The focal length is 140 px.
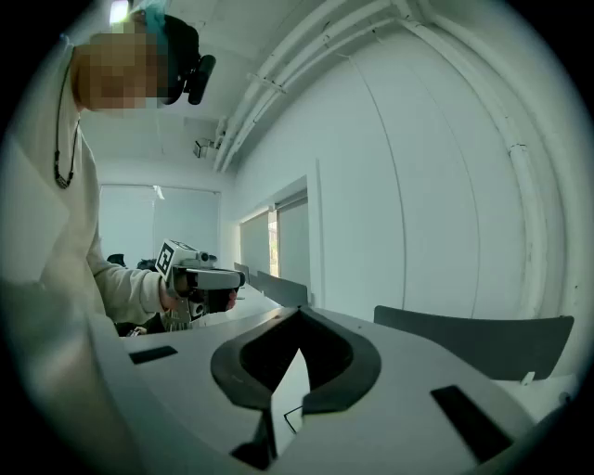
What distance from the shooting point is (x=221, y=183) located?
7.980 feet

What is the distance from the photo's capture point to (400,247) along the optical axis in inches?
21.03

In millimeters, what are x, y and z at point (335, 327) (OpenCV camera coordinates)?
(22, 54, 73)

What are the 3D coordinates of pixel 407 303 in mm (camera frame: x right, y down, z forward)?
(477, 290, 484)

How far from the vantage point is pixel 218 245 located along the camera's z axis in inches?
93.04

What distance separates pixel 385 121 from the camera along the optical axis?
548mm

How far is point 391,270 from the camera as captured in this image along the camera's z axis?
56.0 cm

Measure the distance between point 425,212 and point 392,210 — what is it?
148mm

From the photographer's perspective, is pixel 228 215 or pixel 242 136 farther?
pixel 228 215

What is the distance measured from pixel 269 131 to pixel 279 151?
23.17 inches

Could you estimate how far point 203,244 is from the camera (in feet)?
7.19

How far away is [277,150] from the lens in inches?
54.12

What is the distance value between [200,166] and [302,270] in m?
2.67

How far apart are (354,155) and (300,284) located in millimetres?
862

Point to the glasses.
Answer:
[290, 415]

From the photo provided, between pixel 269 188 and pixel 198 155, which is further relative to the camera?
pixel 198 155

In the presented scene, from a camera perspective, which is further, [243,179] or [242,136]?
[243,179]

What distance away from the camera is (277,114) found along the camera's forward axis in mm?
1443
